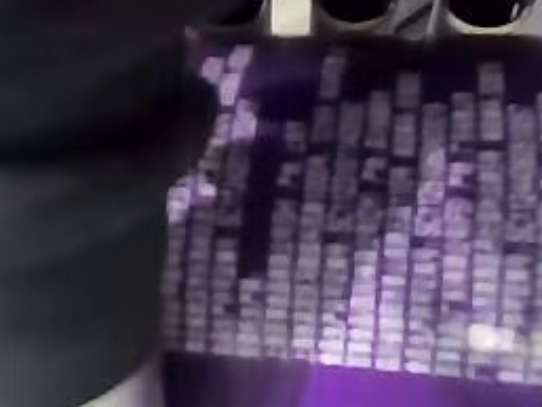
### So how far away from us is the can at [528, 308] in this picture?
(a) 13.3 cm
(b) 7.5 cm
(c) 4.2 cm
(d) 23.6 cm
b

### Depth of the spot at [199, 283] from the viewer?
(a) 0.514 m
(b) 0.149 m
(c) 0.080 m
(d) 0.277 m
c

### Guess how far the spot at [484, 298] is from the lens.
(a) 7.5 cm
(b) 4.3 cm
a

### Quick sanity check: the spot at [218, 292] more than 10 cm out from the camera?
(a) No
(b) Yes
a

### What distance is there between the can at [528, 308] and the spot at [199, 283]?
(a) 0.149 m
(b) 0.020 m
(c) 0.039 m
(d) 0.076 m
c

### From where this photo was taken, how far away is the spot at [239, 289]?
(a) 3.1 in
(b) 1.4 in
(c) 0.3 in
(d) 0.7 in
a

